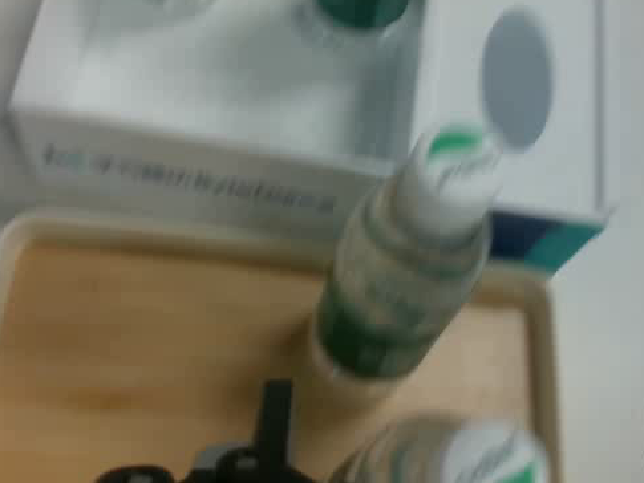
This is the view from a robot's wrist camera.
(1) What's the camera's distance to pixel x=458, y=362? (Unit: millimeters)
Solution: About 440 mm.
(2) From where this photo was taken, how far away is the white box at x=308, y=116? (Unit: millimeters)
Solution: About 488 mm.
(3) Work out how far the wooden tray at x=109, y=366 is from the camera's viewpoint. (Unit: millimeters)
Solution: About 412 mm.
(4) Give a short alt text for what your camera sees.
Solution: Blurry view of white-capped bottles by a tray and box
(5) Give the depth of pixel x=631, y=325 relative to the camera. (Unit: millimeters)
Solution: About 467 mm.
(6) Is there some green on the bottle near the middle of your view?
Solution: Yes, there is.
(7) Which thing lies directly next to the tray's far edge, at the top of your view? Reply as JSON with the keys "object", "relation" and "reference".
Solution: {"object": "white box with printed lettering", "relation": "next to", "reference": "wooden tray"}
